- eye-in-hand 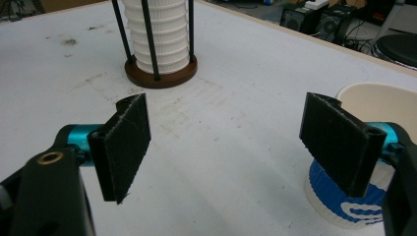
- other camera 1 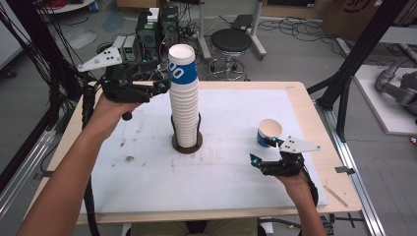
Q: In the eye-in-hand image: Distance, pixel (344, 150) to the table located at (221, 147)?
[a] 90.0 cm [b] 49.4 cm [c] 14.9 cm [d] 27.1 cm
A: c
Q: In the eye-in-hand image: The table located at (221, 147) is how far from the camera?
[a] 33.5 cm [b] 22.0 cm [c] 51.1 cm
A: b
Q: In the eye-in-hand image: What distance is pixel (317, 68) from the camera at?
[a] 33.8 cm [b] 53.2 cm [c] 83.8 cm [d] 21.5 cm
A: a
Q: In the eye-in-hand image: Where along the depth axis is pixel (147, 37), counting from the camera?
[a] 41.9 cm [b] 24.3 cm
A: b
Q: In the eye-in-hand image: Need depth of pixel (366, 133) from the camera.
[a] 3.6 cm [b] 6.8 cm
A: b
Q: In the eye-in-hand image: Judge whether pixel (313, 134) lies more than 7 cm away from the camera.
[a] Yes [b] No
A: a
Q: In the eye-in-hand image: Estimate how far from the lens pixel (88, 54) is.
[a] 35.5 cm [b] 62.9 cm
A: a
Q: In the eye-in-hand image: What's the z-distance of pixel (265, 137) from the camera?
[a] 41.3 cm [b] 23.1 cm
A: b
